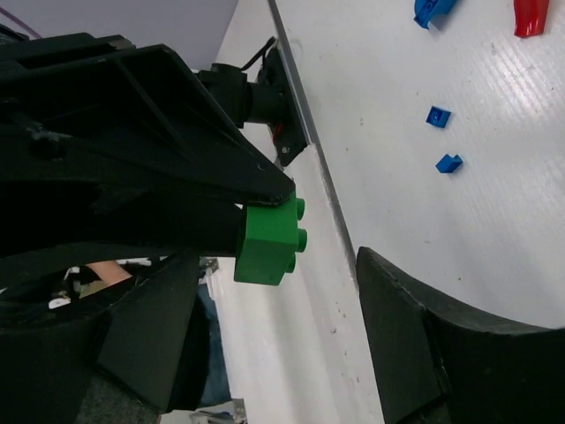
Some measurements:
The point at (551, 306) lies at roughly 25.1 centimetres from the camera.
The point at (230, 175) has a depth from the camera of 12.7 centimetres.
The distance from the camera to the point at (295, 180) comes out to 54.7 centimetres.
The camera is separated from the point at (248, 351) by 76.3 centimetres.
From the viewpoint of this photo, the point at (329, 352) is 49.2 centimetres away.
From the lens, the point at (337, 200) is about 47.2 centimetres away.
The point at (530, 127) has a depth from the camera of 25.9 centimetres.
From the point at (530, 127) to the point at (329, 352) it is 37.5 centimetres.
